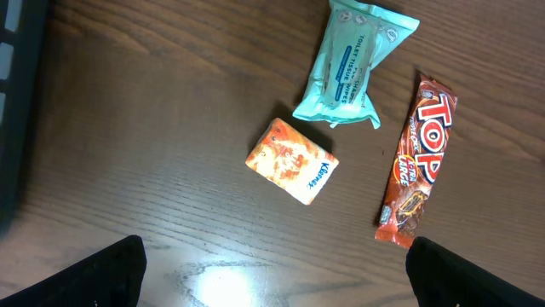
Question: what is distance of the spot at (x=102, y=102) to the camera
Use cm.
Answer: 26 centimetres

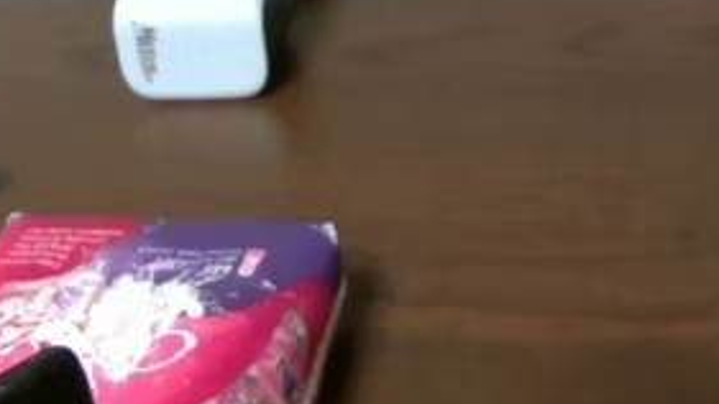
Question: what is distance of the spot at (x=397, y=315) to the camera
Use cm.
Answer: 34 centimetres

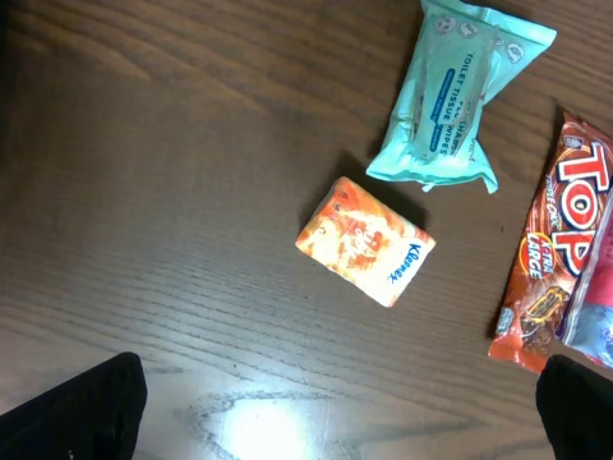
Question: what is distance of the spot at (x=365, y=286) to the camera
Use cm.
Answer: 26 centimetres

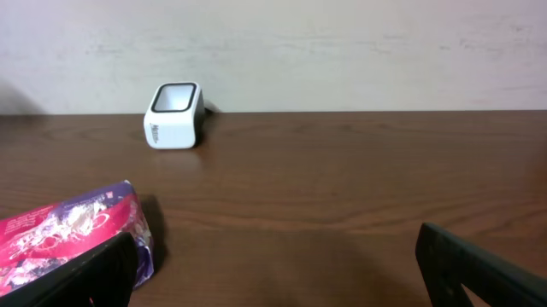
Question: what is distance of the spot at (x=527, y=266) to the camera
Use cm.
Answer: 26 centimetres

